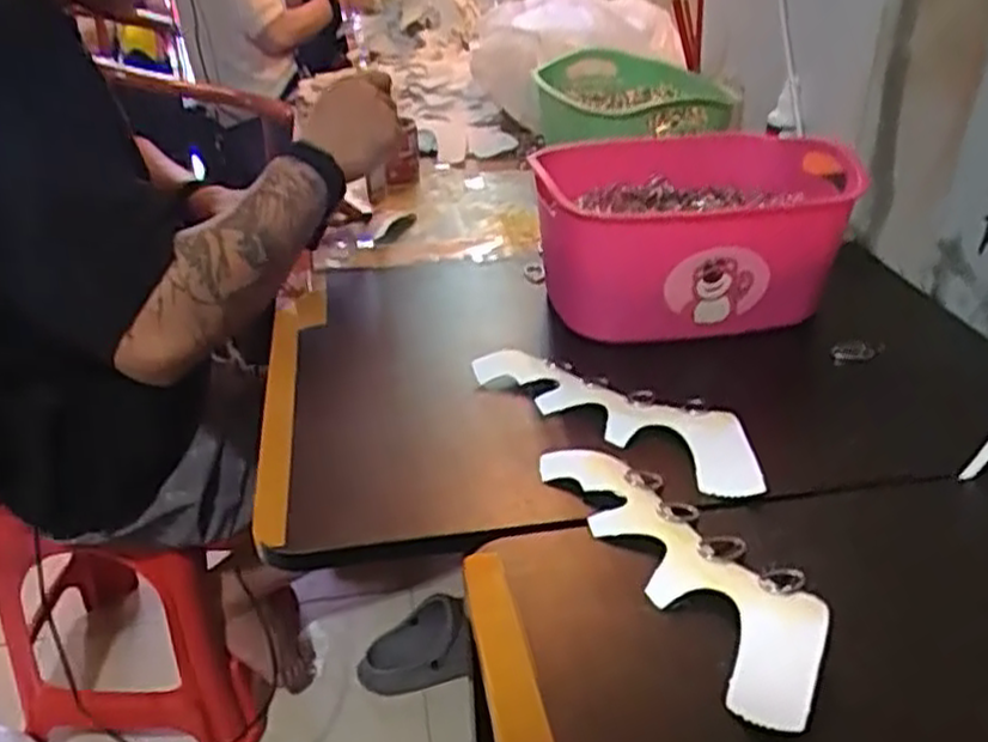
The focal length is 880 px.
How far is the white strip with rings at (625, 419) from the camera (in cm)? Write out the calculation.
Endpoints: (486, 354), (766, 489)
Actual size: about 22.5 cm
Apparent size = sqrt((766 - 486)^2 + (489 - 354)^2) = 311 px
Distance from the camera = focal length * actual size / apparent size = 880 * 22.5 / 311 = 63.7 cm
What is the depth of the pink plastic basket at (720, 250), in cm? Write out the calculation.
Endpoints: (537, 206), (868, 184)
Actual size: about 29.1 cm
Apparent size = sqrt((868 - 537)^2 + (206 - 184)^2) = 332 px
Distance from the camera = focal length * actual size / apparent size = 880 * 29.1 / 332 = 77.1 cm
